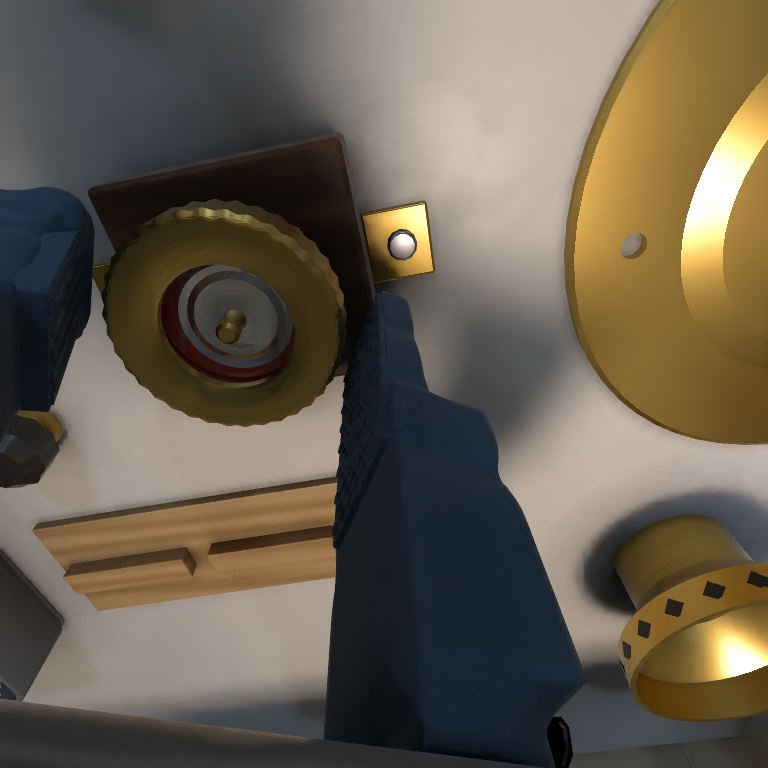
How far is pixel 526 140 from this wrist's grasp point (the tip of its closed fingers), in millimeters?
80

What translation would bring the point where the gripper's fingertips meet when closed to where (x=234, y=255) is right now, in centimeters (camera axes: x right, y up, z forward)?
(-2.6, 1.5, -3.5)

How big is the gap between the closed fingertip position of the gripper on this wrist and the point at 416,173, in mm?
56

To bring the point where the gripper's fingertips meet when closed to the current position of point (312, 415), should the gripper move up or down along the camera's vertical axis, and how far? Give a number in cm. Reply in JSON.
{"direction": "down", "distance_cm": 2.8}

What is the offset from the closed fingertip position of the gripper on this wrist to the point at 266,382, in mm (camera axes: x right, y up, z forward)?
(-24, -14, -15)

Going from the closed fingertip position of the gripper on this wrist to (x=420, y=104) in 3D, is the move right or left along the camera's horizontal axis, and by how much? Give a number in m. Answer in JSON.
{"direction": "right", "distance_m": 0.019}

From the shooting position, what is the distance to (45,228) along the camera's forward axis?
0.099m

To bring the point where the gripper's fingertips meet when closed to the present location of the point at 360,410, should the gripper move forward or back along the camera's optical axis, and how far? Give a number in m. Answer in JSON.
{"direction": "back", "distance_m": 0.039}

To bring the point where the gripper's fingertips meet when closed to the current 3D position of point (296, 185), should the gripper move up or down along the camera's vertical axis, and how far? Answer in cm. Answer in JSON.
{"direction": "up", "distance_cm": 4.0}

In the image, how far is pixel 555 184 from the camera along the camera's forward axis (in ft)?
0.502

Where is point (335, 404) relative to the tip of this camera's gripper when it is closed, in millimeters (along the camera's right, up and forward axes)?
(-12, -23, 51)

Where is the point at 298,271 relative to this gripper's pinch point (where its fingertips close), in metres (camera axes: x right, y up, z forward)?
(-0.012, 0.012, -0.032)

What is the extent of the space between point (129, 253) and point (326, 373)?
0.054 m

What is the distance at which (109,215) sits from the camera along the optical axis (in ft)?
0.437

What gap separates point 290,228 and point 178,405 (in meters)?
0.057

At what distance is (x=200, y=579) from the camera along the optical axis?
0.794 feet

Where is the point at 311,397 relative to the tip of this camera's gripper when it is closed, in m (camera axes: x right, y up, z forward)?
(-0.012, -0.018, -0.014)

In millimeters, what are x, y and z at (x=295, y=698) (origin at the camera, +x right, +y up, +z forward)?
(-59, -209, 316)

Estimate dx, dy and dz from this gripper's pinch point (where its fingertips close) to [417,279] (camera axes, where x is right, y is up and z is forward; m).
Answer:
(0.020, 0.022, 0.024)

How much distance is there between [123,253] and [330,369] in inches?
2.16
